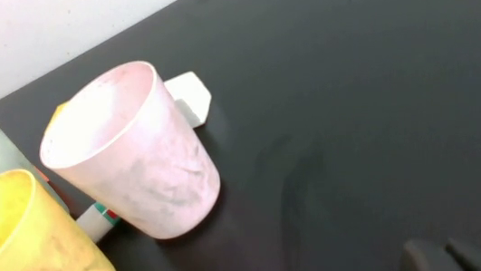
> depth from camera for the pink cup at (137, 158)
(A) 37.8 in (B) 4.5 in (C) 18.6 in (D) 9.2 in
(D)
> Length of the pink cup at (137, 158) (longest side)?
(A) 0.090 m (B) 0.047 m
(A)
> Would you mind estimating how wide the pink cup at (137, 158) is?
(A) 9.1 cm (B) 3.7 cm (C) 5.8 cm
(C)
